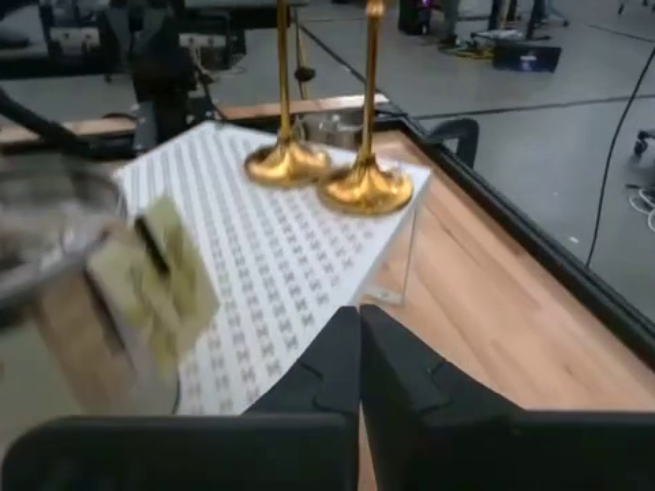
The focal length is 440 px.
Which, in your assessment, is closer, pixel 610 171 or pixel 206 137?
pixel 206 137

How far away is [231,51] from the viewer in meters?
0.476

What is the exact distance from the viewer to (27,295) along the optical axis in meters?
0.101

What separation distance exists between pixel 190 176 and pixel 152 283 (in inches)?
8.60

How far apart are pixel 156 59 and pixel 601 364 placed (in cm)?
49.5

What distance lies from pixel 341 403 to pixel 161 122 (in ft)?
2.139

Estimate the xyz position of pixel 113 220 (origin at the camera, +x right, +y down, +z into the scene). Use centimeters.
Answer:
(-6.0, -0.7, 12.1)

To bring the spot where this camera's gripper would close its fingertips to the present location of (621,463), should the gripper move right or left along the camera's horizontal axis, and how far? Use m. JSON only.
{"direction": "right", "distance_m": 0.016}

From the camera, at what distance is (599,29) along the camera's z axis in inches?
203.74

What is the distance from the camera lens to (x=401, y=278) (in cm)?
45.0

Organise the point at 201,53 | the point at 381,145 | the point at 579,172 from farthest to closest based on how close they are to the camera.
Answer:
the point at 579,172 → the point at 381,145 → the point at 201,53

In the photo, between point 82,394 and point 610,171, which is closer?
point 82,394

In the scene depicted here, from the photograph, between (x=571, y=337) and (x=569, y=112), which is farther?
(x=569, y=112)

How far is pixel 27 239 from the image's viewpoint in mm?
114

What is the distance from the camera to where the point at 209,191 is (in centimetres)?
31.5

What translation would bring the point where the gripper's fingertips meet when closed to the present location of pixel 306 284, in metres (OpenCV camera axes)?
(-0.019, 0.002, 0.128)

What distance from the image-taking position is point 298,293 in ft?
0.759

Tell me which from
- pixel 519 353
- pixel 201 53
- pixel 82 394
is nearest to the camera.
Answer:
pixel 82 394

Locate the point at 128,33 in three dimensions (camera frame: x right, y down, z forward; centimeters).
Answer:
(-19.4, -20.7, 42.5)

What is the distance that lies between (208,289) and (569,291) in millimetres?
401

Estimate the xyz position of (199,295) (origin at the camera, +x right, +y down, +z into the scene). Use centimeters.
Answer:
(-4.3, 1.7, 14.8)

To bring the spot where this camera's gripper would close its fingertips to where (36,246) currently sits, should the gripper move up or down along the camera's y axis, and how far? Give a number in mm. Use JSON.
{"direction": "up", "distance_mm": 19}

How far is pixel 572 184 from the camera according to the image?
2.383 meters

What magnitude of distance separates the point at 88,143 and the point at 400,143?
47.3 cm

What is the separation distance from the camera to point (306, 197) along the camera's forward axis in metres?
0.311

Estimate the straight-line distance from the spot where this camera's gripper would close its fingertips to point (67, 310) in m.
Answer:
0.074

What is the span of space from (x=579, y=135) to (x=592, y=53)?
2335mm
